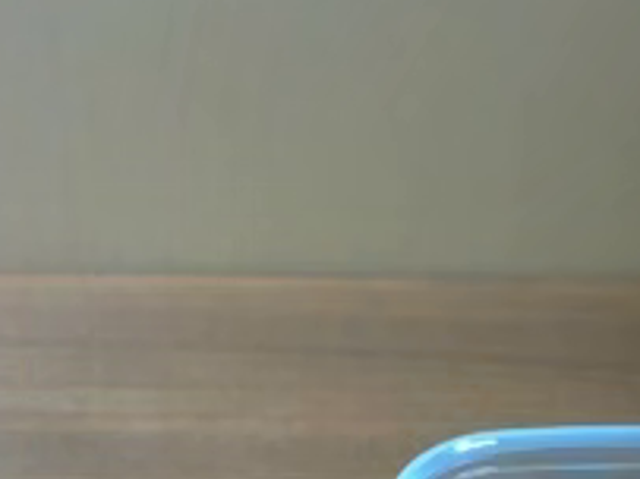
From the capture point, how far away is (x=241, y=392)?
0.52 meters

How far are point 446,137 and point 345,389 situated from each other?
17.6 centimetres

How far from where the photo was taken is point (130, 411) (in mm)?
505

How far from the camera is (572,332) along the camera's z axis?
55.5 centimetres

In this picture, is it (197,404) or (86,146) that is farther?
(86,146)

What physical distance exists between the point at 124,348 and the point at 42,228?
0.433ft

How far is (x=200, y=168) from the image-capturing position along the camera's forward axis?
634 mm

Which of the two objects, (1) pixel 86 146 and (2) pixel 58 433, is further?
(1) pixel 86 146

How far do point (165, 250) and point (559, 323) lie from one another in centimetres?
24.8

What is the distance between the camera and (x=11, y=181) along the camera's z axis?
0.65 metres

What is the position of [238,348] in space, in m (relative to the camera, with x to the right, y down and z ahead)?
(-0.041, 0.059, 0.559)

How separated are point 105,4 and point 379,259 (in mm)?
214

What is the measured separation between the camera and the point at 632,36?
57.0cm

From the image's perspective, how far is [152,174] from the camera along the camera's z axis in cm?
63.9

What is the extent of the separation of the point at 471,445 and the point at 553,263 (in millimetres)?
322

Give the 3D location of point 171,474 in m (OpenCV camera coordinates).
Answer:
(-0.062, 0.102, 0.452)

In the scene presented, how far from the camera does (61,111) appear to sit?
63.1 centimetres

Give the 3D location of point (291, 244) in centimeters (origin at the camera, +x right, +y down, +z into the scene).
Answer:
(-1.5, 0.4, 64.6)

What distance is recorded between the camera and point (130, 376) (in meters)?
0.54

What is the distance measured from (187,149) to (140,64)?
55 millimetres
